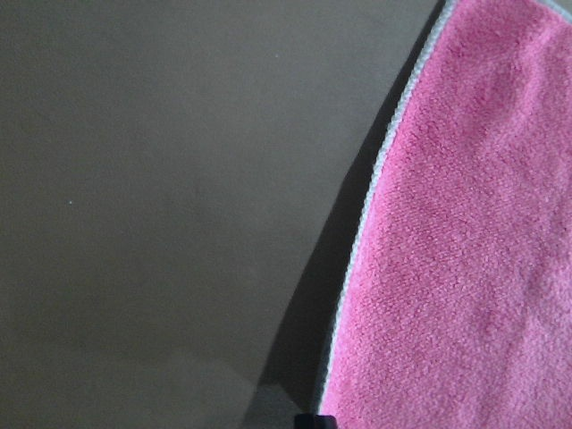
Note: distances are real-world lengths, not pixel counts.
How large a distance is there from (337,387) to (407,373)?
35 millimetres

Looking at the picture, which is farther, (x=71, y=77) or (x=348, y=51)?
(x=348, y=51)

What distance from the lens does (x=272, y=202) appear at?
187 millimetres

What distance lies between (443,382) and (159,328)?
0.442 ft

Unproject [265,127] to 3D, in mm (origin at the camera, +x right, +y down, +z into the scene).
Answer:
(-9, -40, 187)

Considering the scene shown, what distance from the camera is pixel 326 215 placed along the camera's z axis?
191 mm

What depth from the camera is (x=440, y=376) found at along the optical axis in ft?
0.651

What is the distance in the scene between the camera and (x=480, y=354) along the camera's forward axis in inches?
7.97

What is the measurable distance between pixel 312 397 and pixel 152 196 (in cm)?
11.4

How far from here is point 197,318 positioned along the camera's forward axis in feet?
0.586

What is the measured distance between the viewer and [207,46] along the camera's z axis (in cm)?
18.3

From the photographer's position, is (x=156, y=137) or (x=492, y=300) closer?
(x=156, y=137)

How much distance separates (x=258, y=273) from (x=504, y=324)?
0.412 ft

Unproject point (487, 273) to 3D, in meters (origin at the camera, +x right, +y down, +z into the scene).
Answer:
(0.099, 0.028, 0.204)

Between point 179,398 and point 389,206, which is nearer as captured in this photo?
point 179,398

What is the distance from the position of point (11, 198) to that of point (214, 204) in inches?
3.16

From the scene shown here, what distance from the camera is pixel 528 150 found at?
0.211m

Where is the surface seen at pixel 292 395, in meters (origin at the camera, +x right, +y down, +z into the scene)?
(0.003, 0.080, 0.185)

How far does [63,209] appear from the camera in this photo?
0.555ft

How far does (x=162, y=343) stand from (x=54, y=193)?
0.249ft

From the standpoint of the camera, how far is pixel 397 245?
196mm
